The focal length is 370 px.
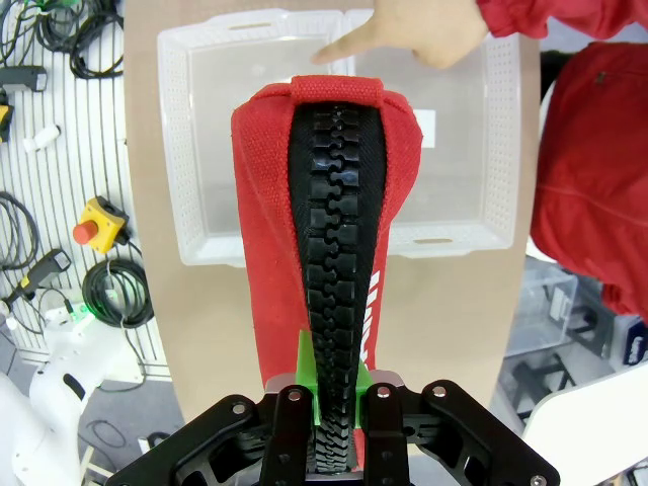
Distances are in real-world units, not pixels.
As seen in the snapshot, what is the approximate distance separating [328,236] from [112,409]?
229.9cm

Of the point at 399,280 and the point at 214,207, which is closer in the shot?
the point at 214,207

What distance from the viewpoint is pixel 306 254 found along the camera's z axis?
0.312 feet

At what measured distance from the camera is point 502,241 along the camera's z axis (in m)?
0.44

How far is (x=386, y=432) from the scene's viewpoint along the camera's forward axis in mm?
85

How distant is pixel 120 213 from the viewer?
2.002ft

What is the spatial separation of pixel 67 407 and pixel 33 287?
1.032 feet

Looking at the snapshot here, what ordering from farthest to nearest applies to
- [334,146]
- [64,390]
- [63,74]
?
[63,74] → [64,390] → [334,146]

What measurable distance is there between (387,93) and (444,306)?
0.49 metres

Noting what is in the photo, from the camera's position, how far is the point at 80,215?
61.5 cm

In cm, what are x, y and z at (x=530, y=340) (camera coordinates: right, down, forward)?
(99.7, 45.5, 156.0)

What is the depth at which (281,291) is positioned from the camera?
0.14m

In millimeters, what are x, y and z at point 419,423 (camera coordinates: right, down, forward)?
(28, 53, 100)

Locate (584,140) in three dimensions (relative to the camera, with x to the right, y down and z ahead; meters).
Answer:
(0.370, -0.153, 0.416)

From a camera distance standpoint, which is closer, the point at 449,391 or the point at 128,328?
the point at 449,391

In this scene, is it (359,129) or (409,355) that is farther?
(409,355)

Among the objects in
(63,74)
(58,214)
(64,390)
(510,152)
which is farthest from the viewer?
(58,214)

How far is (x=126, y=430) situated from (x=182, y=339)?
6.171ft

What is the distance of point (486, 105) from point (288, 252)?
45.8 cm

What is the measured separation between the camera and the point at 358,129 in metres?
0.10

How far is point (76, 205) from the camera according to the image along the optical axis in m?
0.61

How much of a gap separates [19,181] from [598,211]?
1.04 meters

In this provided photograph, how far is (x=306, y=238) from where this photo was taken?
0.309ft
